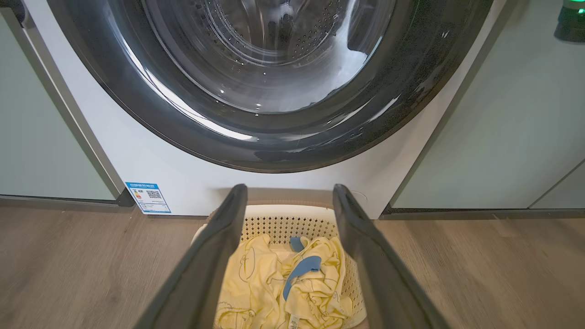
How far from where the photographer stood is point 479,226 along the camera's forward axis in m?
0.649

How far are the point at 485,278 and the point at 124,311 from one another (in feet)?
2.664

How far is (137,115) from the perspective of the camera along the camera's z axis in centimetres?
32.0

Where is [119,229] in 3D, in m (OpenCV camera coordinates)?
(-0.439, 0.175, 0.556)

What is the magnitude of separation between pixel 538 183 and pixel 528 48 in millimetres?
415

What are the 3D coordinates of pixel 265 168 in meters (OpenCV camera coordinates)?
(-0.045, 0.014, 0.385)

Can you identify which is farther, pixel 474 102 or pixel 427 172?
pixel 427 172

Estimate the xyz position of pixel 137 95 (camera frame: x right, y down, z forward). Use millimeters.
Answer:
(-216, -90, 306)

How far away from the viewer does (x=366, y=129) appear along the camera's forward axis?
1.103 feet

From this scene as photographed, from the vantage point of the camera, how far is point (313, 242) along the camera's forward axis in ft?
1.500

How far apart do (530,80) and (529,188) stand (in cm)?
35.7

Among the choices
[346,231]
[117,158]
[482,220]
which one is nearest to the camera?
[346,231]

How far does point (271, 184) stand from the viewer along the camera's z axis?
48.0 centimetres

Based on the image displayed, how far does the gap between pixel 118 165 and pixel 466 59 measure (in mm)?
620

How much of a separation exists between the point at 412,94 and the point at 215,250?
31.2cm

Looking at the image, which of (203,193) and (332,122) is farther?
(203,193)

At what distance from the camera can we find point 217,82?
0.343 m

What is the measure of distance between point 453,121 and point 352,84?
20.8 centimetres

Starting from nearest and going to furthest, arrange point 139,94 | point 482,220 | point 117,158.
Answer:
point 139,94
point 117,158
point 482,220

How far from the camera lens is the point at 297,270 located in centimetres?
42.5

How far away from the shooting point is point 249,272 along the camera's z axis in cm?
41.2

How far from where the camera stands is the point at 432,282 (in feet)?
1.682

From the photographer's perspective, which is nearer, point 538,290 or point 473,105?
point 473,105
